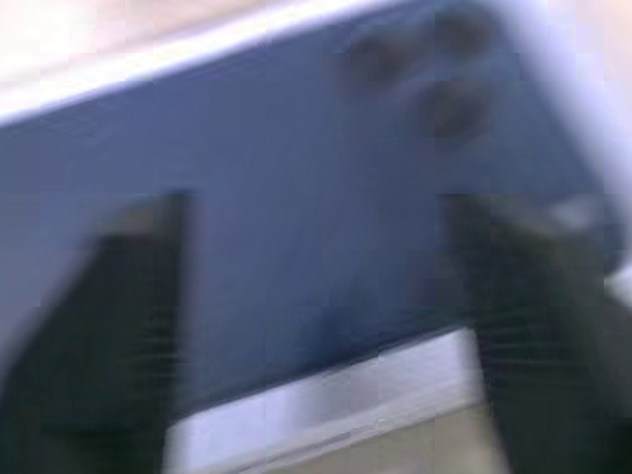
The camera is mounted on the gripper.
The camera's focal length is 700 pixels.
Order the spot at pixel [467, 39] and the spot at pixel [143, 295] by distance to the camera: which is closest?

The spot at pixel [143, 295]

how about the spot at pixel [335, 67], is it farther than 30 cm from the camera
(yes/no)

No

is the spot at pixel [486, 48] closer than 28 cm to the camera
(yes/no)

Yes

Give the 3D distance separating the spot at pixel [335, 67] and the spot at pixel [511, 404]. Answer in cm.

11.4 cm

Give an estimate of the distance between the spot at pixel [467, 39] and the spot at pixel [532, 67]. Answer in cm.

1.7 cm

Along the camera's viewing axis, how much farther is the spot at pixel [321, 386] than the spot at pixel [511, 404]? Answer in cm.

6.0 cm

